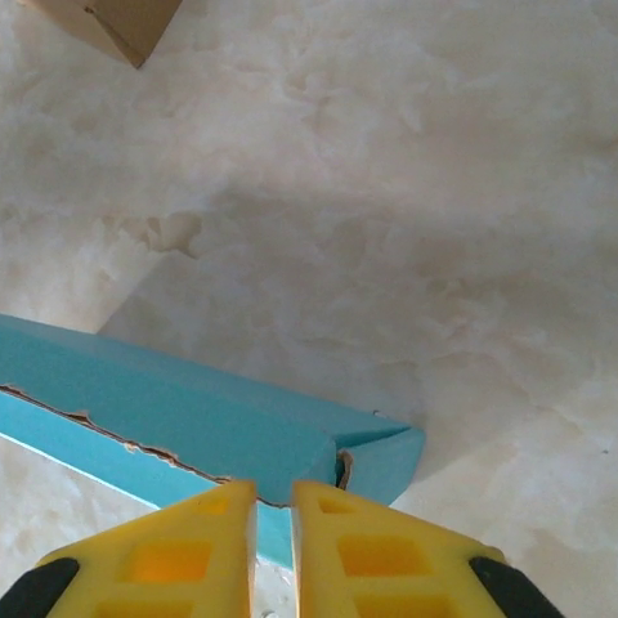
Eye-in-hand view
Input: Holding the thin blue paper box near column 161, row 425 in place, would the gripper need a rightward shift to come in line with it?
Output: no
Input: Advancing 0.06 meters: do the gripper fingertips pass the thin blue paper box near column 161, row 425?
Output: yes
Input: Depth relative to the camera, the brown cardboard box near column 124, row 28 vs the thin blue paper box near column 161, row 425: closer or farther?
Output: farther
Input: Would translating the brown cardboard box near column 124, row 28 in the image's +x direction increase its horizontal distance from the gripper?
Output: no
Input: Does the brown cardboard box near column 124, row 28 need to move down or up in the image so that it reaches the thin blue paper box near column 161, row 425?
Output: down
